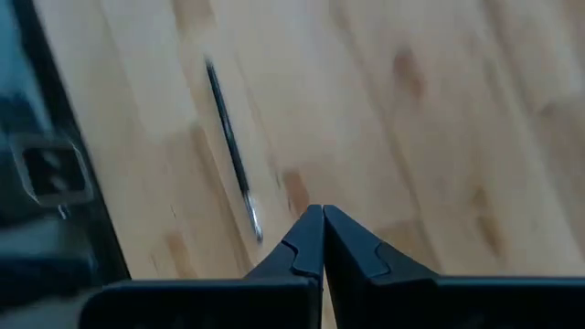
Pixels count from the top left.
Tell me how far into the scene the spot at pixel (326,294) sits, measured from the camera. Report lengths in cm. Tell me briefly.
Approximately 21.1cm.
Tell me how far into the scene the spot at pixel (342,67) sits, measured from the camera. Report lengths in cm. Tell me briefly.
Approximately 21.4cm.
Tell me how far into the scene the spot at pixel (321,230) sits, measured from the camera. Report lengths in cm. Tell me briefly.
Approximately 8.2cm.
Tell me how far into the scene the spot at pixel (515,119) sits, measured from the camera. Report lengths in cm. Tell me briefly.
Approximately 20.4cm.
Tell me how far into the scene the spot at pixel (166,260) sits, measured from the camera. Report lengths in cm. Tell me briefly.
Approximately 22.0cm.
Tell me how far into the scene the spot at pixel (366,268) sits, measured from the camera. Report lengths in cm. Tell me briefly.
Approximately 6.3cm.
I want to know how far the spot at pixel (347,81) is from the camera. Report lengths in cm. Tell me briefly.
Somewhere near 21.3cm.
